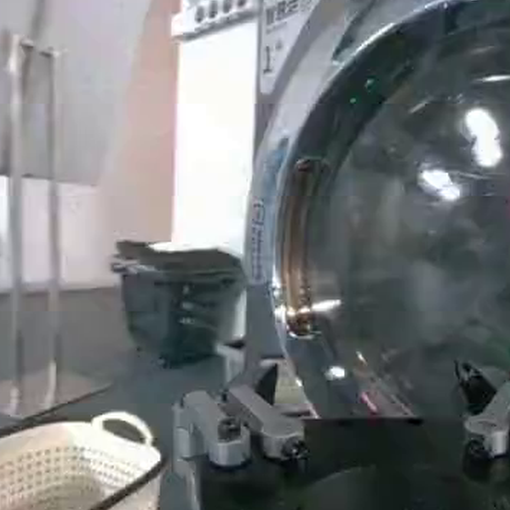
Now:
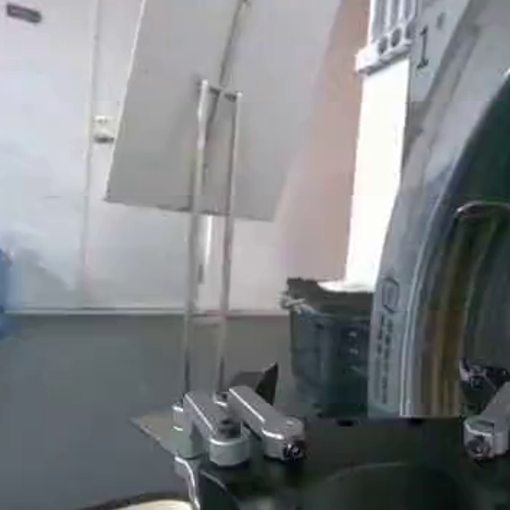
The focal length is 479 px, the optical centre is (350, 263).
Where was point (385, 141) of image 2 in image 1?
[206, 107]
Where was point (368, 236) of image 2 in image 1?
[194, 198]
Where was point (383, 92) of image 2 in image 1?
[201, 60]
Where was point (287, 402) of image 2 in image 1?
[127, 363]
